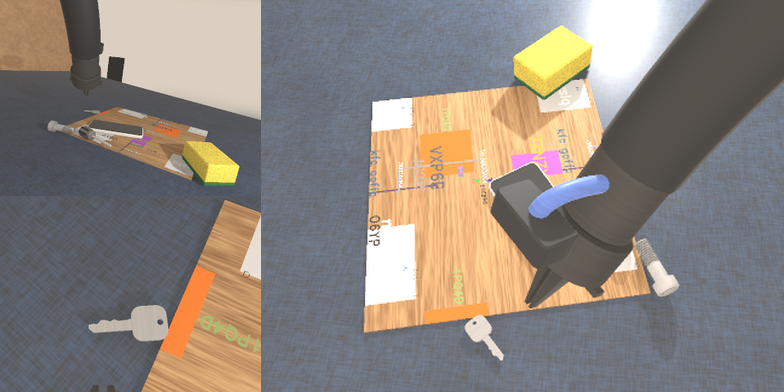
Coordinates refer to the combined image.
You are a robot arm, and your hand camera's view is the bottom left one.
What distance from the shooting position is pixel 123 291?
0.675 ft

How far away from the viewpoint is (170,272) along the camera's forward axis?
0.213 meters

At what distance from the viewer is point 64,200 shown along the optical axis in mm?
229

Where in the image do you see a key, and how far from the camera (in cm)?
(138,324), 19.3 cm

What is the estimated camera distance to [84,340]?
19.3 centimetres

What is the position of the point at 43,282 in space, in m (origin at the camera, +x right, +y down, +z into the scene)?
(-0.063, -0.008, 0.204)

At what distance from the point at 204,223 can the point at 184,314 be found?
0.251 feet

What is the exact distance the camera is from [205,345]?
194 mm

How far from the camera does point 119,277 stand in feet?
0.686

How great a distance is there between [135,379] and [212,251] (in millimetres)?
107

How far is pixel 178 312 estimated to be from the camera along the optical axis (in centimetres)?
20.0

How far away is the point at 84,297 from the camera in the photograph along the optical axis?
20.2cm

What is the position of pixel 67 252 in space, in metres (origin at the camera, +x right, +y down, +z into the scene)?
(-0.048, -0.031, 0.213)
